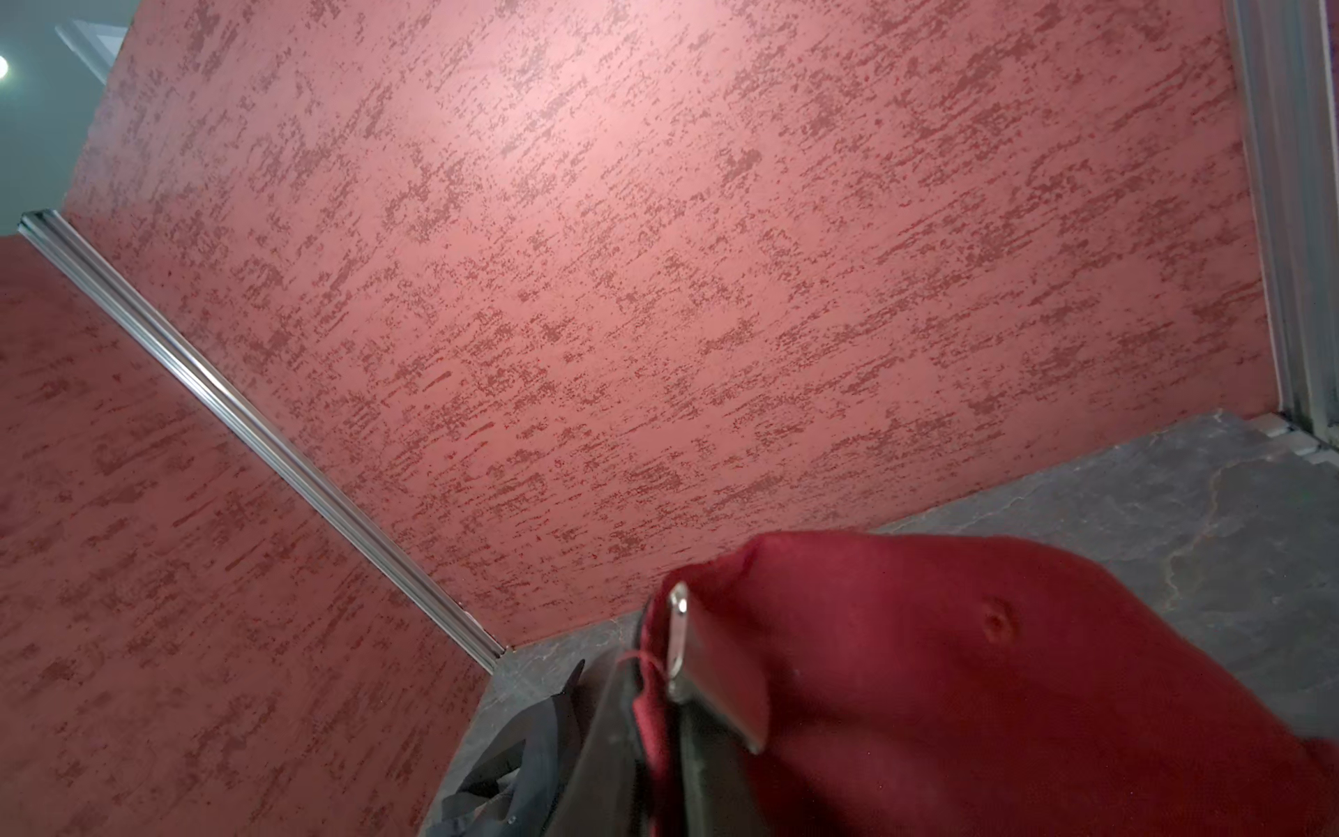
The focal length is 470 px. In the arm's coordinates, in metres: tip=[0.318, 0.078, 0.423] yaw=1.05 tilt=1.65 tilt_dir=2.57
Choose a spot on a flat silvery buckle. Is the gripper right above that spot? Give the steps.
Flat silvery buckle: at (699, 667)
Where the gripper would land: (664, 677)
Offset right in the image ~ 0.013 m
Offset up in the image ~ -0.010 m, after correcting for the viewing angle (in raw pixels, the point is above the landing spot)
Image right, in the arm's axes = (cos(yaw), sin(yaw)) = (cos(1.05), sin(1.05)) = (0.498, 0.867)
Image up, in the arm's axes = (-sin(yaw), cos(yaw)) = (-0.867, 0.498)
Move = offset right * image right + offset up * image up = 0.013 * (0.498, 0.867) + (-0.010) * (-0.867, 0.498) = (0.015, 0.006) m
Target = tip + move = (0.318, 0.078) + (0.015, 0.006) = (0.333, 0.084) m
Length of the move = sqrt(0.015**2 + 0.006**2) = 0.016 m
Lined up (within 0.02 m)? 0.016 < 0.02, so yes
